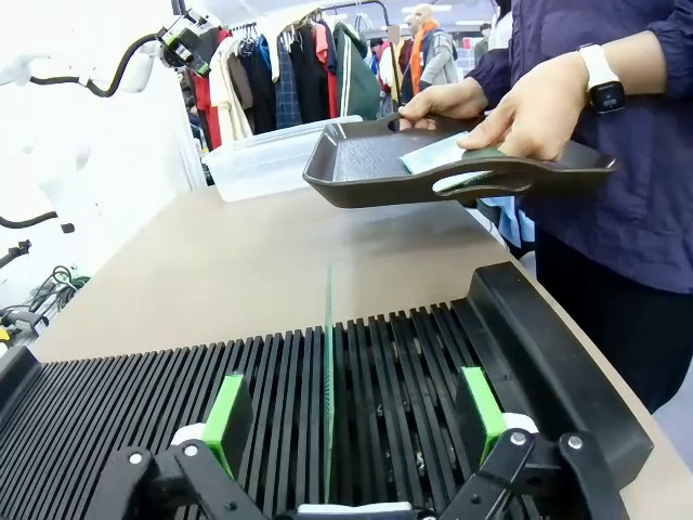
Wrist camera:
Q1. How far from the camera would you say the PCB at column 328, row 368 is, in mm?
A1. 247mm.

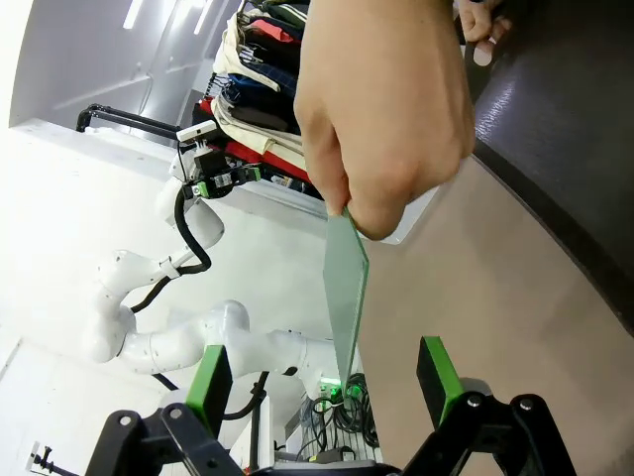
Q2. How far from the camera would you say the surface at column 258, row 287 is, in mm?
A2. 2028mm.

